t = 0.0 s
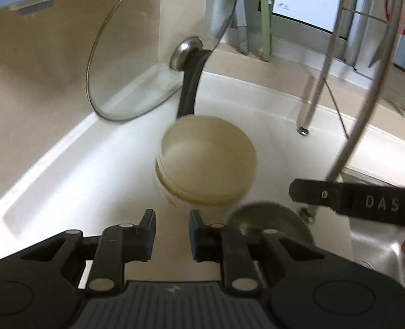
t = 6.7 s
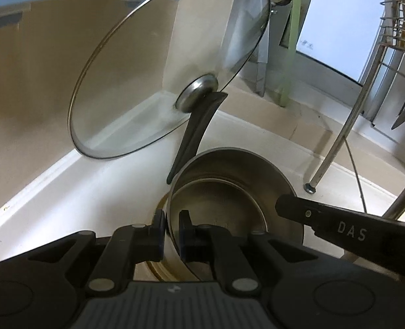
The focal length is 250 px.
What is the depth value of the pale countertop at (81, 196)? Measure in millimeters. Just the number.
309

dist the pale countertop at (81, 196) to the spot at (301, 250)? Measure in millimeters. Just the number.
307

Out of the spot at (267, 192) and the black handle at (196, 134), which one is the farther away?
black handle at (196, 134)

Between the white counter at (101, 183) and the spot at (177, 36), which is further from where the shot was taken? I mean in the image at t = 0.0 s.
spot at (177, 36)

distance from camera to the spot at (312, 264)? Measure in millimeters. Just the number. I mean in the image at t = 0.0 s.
68

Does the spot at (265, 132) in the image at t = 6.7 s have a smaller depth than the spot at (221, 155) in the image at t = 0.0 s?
no

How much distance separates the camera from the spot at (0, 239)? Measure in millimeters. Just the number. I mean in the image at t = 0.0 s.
227

